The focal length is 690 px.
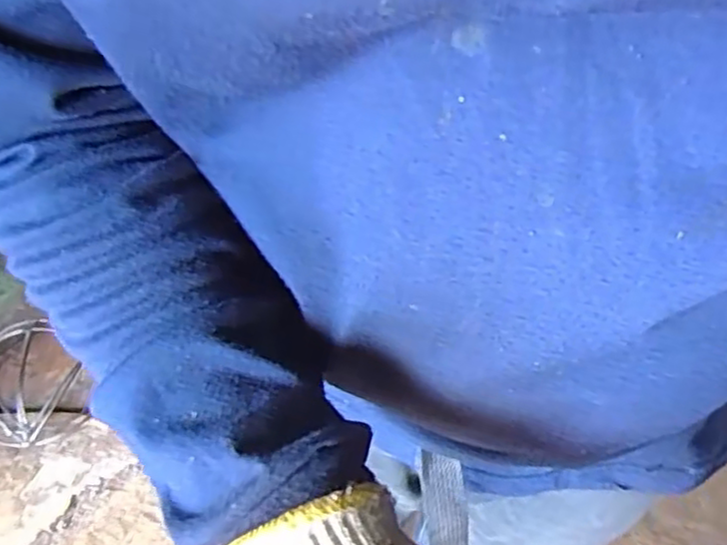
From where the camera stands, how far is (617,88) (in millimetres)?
195

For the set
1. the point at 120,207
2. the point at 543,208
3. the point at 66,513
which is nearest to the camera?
the point at 543,208

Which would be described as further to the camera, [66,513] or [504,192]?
[66,513]

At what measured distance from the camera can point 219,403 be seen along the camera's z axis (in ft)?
0.740

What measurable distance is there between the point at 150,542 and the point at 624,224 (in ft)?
3.542

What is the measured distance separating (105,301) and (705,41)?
0.202 meters

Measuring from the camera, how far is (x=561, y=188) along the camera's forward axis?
201 millimetres

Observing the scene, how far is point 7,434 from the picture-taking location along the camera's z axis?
116.8 centimetres

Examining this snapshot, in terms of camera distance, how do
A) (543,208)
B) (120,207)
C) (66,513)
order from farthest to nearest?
(66,513), (120,207), (543,208)

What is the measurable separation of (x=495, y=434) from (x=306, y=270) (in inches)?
4.14

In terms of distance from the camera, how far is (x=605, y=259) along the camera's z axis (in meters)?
0.202

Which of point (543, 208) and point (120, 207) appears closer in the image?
point (543, 208)

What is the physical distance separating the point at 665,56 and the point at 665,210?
0.041 meters

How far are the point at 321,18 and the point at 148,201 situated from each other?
10.6 cm

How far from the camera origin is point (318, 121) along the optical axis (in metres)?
0.240

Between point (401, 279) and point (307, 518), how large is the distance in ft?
0.269

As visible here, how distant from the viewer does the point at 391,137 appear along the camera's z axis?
220mm

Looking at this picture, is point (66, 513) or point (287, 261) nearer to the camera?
point (287, 261)

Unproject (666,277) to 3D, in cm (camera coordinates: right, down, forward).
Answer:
(8.7, 0.2, 19.7)

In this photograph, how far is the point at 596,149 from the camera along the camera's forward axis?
198mm

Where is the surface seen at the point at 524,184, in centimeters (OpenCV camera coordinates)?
(4.7, -2.5, 20.4)

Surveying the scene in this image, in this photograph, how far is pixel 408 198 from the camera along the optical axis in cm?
22.0

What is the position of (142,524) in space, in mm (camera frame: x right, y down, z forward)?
(-362, 416, 1102)
